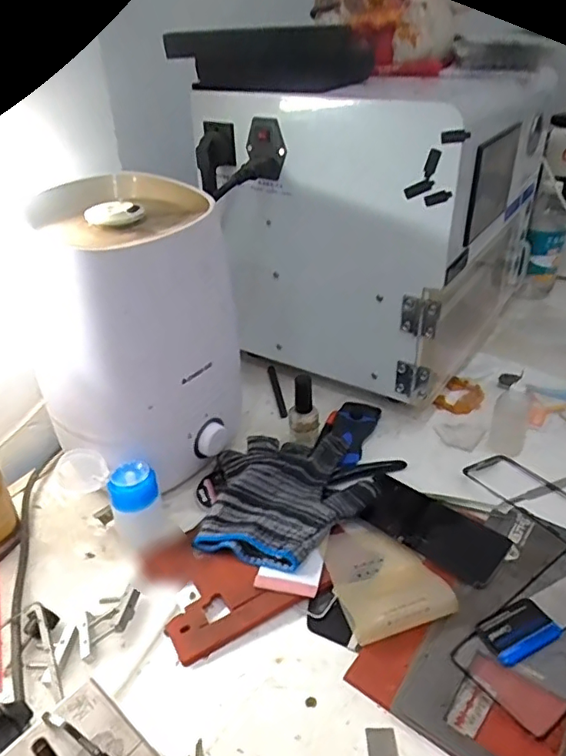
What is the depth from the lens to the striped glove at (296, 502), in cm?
52.2
